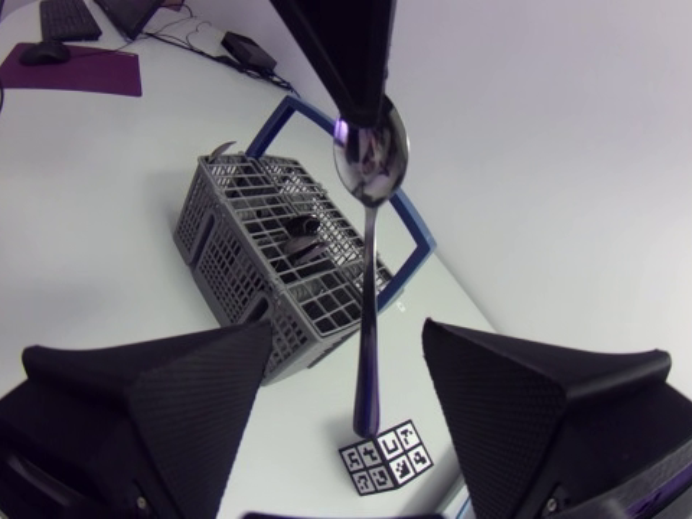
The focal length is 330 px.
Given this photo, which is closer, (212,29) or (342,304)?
(342,304)

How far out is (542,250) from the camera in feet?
2.080

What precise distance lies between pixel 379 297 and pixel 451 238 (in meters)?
0.537

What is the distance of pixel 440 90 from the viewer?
70.4cm

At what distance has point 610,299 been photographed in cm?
54.5

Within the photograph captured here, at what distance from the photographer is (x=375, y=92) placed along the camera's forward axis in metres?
0.131

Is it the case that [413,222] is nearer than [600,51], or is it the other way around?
[413,222]

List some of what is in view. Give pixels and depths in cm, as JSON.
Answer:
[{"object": "basket", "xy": [276, 248], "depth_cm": 28.0}]

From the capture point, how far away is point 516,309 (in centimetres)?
68.7

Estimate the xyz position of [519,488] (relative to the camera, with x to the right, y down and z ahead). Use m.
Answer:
(0.035, 0.048, 0.049)

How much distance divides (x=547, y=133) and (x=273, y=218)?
622 millimetres

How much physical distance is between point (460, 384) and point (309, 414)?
0.282 m

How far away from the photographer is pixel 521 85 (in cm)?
58.6

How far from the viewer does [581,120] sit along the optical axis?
52.1 centimetres

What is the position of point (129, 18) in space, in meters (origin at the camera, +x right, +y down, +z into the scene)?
(-0.612, -0.658, 0.569)

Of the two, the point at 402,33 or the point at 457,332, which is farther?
the point at 402,33

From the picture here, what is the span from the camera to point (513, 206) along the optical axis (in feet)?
2.163

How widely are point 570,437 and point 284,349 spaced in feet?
0.852
